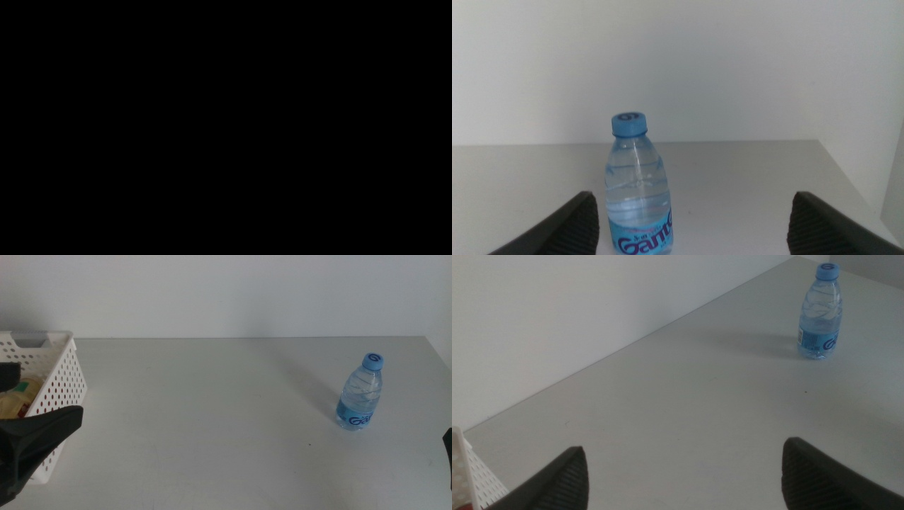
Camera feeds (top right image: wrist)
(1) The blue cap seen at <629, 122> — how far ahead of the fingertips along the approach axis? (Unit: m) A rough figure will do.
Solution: Roughly 0.18 m ahead of the tips.
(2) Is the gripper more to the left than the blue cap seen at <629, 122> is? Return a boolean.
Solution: false
